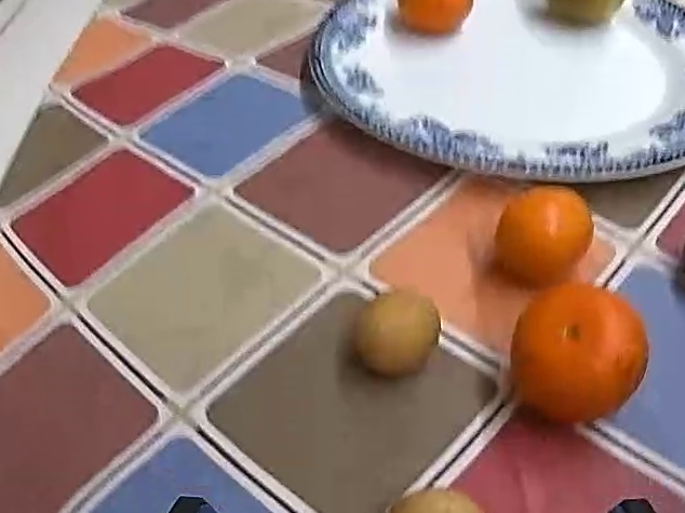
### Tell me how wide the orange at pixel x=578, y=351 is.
roughly 39 mm

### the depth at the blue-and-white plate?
It's 296 mm away.

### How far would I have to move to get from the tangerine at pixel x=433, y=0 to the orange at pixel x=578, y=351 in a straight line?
Around 225 mm, point to point.

